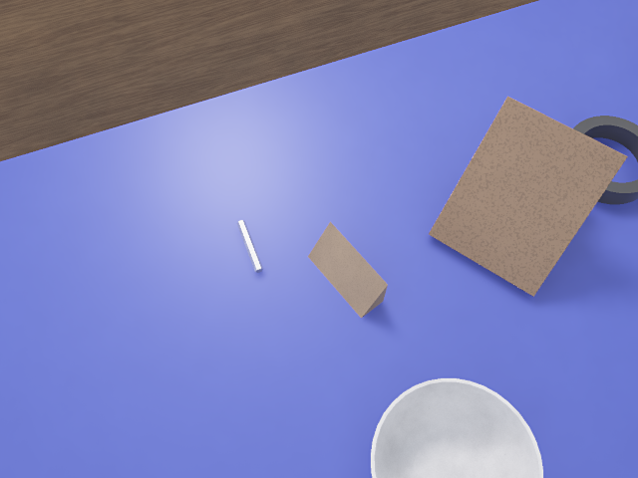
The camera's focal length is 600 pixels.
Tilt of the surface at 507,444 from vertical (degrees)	33
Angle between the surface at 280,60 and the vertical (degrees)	0
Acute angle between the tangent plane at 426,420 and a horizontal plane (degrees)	40
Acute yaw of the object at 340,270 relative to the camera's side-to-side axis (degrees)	52
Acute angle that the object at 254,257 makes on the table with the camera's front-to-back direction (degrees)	22
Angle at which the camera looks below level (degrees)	63
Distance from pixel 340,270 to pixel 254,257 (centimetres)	9.0
